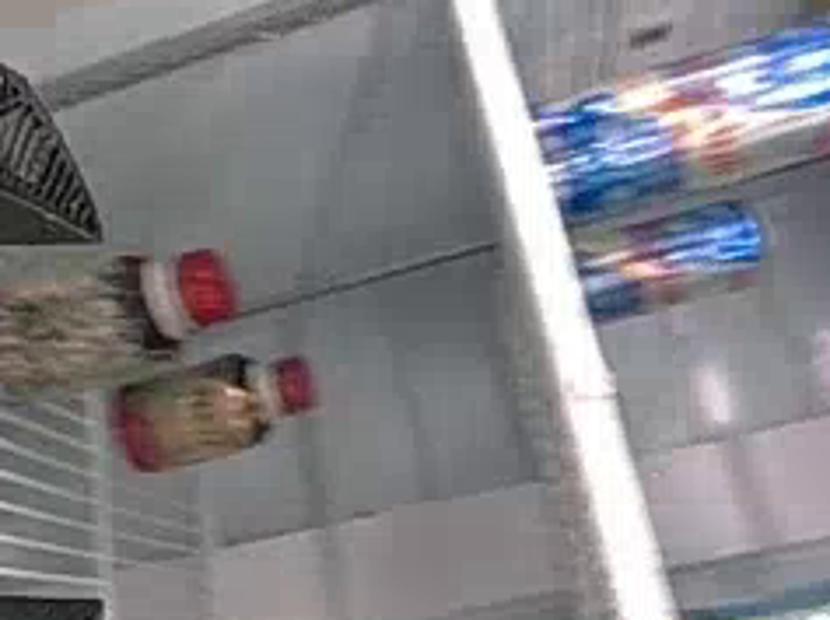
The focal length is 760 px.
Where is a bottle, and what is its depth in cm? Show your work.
Location: (194, 415)
Endpoints: (121, 439), (308, 379)
Apparent size = √((308 − 121)² + (439 − 379)²) = 196 px
True size ≈ 12.6 cm
Distance = focal length × true size ÷ apparent size = 760 × 12.6 ÷ 196 = 48.9 cm
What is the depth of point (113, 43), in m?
0.378
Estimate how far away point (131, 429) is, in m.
0.485
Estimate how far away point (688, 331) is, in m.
0.603
